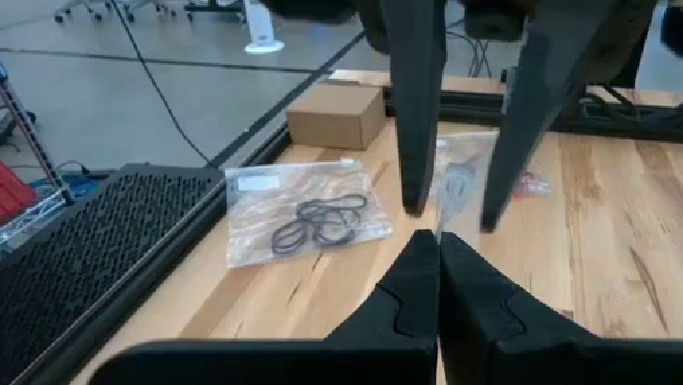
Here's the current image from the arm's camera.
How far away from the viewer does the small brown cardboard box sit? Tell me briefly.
I'd say 57.3cm.
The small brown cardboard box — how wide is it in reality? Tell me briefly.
That'd be about 13.9cm.
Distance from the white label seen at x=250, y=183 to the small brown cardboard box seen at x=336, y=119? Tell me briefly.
The distance is about 14.3cm.
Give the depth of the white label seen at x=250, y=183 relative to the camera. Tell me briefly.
Close to 50.0cm.
